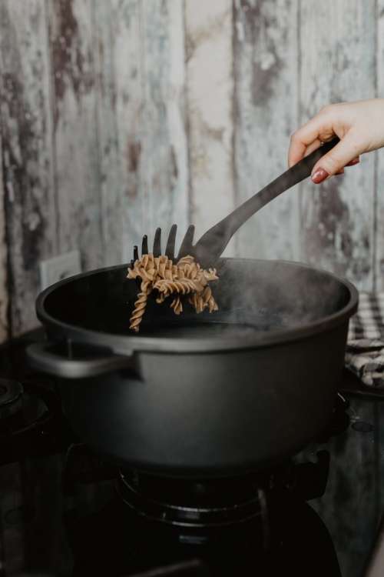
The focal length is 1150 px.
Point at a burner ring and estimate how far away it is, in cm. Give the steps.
Position in the image: (191, 511)
Opposite edges: (124, 501), (263, 515)
Apparent size = sqrt((263 - 124)^2 + (515 - 501)^2) = 140 px
Physical size ≈ 12.1 cm
Depth = focal length * physical size / apparent size = 1150 * 12.1 / 140 = 99.4 cm
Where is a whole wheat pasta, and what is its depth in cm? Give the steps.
Position in the image: (171, 285)
Opposite edges: (128, 278), (216, 279)
Apparent size = sqrt((216 - 128)^2 + (279 - 278)^2) = 88 px
Physical size ≈ 8.4 cm
Depth = focal length * physical size / apparent size = 1150 * 8.4 / 88 = 109.8 cm
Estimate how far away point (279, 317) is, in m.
1.18
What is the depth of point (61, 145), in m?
1.47
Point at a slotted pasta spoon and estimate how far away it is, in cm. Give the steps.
Position in the image: (235, 218)
Opposite edges: (134, 259), (338, 141)
Apparent size = sqrt((338 - 134)^2 + (259 - 141)^2) = 236 px
Physical size ≈ 23.8 cm
Depth = focal length * physical size / apparent size = 1150 * 23.8 / 236 = 116.0 cm
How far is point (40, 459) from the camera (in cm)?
109.7
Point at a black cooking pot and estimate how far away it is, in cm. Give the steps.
Position in the image: (198, 367)
Opposite edges: (37, 367), (343, 358)
Apparent size = sqrt((343 - 37)^2 + (367 - 358)^2) = 306 px
Physical size ≈ 24.6 cm
Depth = focal length * physical size / apparent size = 1150 * 24.6 / 306 = 92.5 cm
